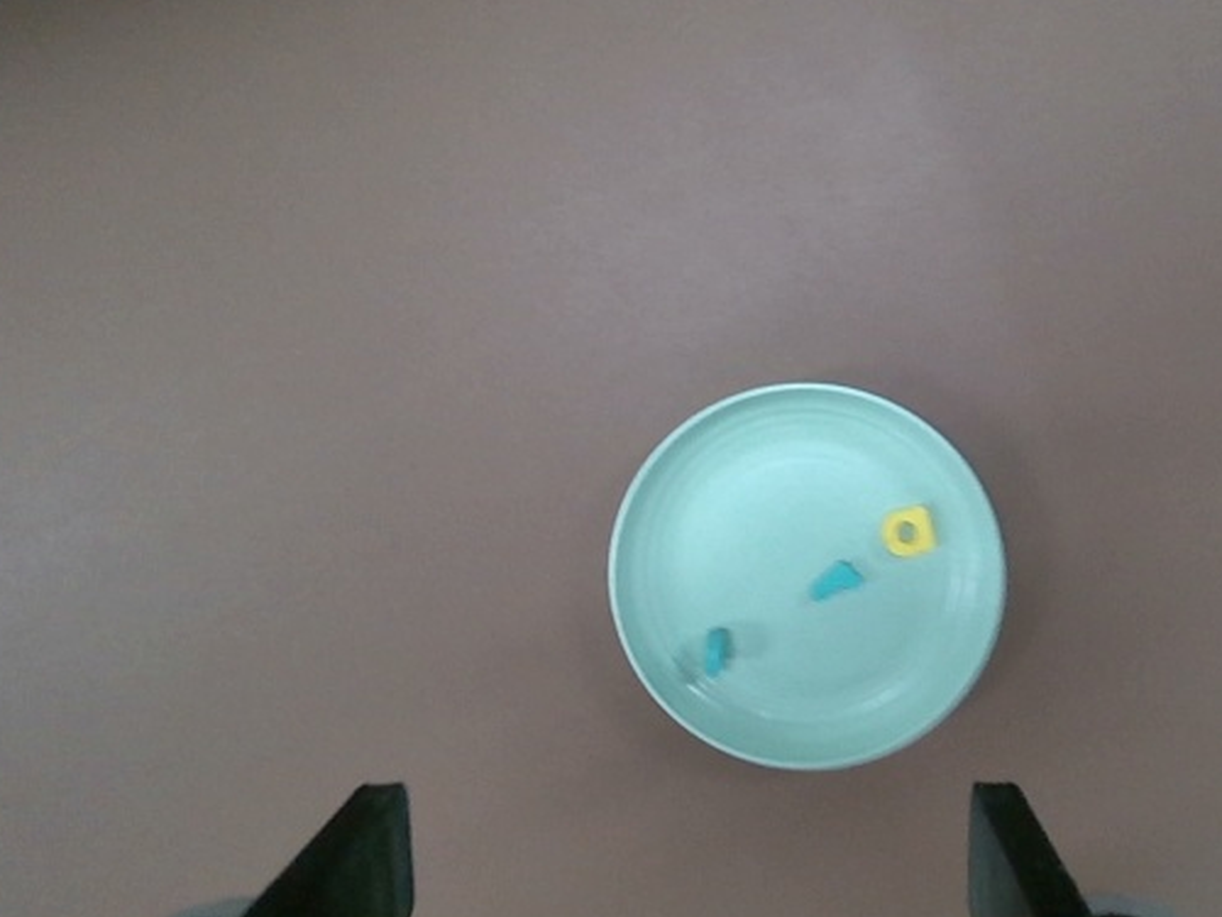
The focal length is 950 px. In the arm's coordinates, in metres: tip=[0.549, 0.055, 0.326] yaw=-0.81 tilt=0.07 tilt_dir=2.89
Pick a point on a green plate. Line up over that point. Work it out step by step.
Green plate: pixel (785, 619)
Spot straight below the gripper: (770, 486)
Gap right in the image ≈ 0.007 m
Gap up in the image ≈ -0.070 m
Image right, in the arm's axes = (cos(yaw), sin(yaw)) = (cos(-0.81), sin(-0.81)) = (0.689, -0.724)
Image up, in the arm's axes = (-sin(yaw), cos(yaw)) = (0.724, 0.689)
Move = gap right × image right + gap up × image up = 0.007 × (0.689, -0.724) + (-0.070) × (0.724, 0.689) = (-0.046, -0.053) m
Goal = tip + move = (0.549, 0.055) + (-0.046, -0.053) = (0.503, 0.002) m
Length of the move = √((-0.046)² + (-0.053)²) = 0.070 m
Lined up before the move (within 0.02 m)? 0.070 ≥ 0.02, so no
